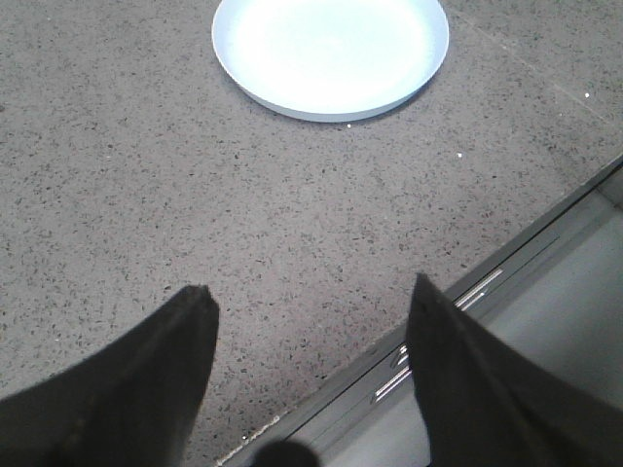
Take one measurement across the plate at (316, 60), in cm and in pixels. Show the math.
Physical span ≈ 16.7 cm
Edge pixels: (219, 60), (442, 60)
Span in the image = 442 − 219 = 223 px
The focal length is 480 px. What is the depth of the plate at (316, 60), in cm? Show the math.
Distance from the camera = focal length × physical span / span in the image = 480 × 16.7 / 223 = 35.9 cm
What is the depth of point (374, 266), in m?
0.290
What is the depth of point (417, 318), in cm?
11.7
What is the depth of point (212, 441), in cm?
24.2
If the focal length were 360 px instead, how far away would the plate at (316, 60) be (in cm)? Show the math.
Distance from the camera = focal length × physical span / span in the image = 360 × 16.7 / 223 = 27.0 cm
